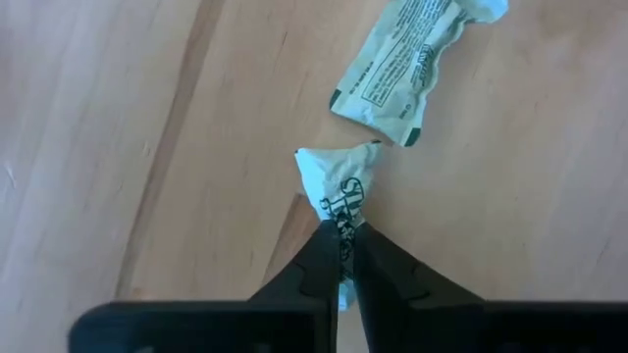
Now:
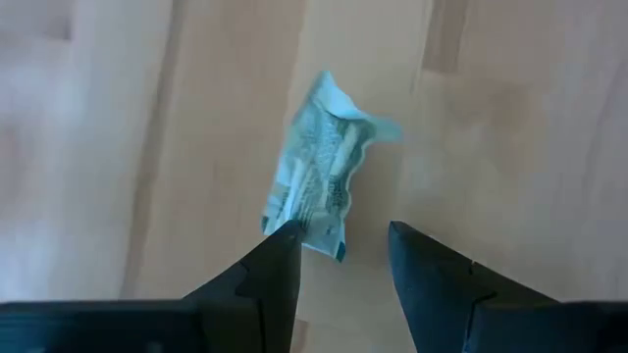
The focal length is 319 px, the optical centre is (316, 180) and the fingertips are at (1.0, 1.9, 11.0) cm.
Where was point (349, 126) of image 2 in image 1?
[452, 3]
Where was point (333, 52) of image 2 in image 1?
out of view
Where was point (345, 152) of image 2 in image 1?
[445, 23]
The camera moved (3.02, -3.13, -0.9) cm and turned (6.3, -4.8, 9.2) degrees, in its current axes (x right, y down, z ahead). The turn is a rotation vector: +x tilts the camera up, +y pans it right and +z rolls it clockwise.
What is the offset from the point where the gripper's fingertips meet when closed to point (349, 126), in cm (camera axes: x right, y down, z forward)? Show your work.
Same point in image 1: (452, 3)
Lens distortion: small
Corrected for the turn = (452, 3) rotated by (-6.3, 4.8, -9.2) degrees = (449, 20)
Parallax in y = 20 - 126 = -106 px
Pixels from centre = 20 - 180 = -160 px
Depth = (focal length · move down - pixels from centre · move ahead) / parallax = (319 · (-3.13) - (-160) · (-0.9)) / (-106) = (-998.47 - 144) / (-106) = -1142.47 / (-106) = 10.8 cm
Right of the camera = (x - centre x) · depth / focal length = (349 - 316) · 10.8 / 319 = 1.1 cm
Down from the camera = (y - centre y) · depth / focal length = (126 - 180) · 10.8 / 319 = -1.8 cm
Offset = (right, down, depth) - fingertips = (1.1, -1.8, 10.8) - (1.0, 1.9, 11.0) = (0.1, -3.7, -0.2) cm
If I closed now, would that point be between the fingertips? no
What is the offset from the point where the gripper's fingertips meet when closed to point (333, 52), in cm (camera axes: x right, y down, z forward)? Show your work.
Same point in image 1: out of view, so can't triangulate
Depth ≈ 11.7 cm
Right of the camera = (x - centre x) · depth / focal length = (333 - 316) · 11.7 / 319 = 0.6 cm
Down from the camera = (y - centre y) · depth / focal length = (52 - 180) · 11.7 / 319 = -4.7 cm
Offset = (right, down, depth) - fingertips = (0.6, -4.7, 11.7) - (1.0, 1.9, 11.0) = (-0.4, -6.6, 0.7) cm
If I closed now, would that point be between the fingertips? no
